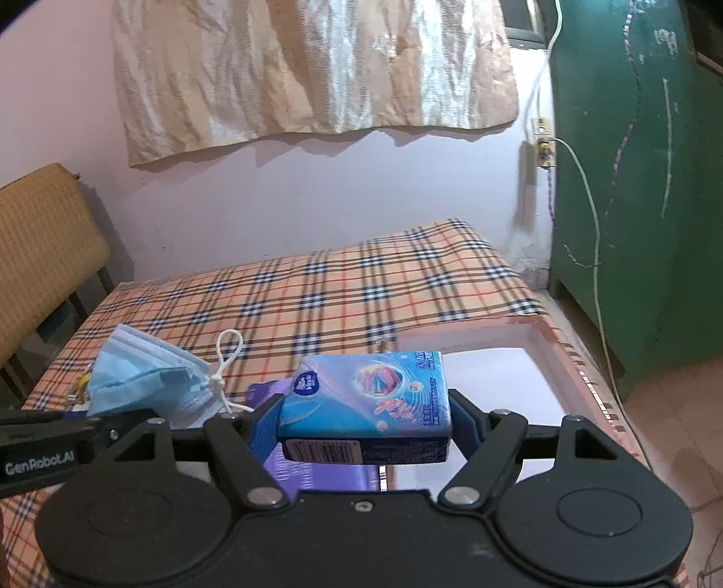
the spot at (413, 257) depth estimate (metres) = 0.59
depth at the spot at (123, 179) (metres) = 0.94
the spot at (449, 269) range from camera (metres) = 0.52
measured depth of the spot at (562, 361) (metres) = 0.31
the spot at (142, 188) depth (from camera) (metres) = 0.97
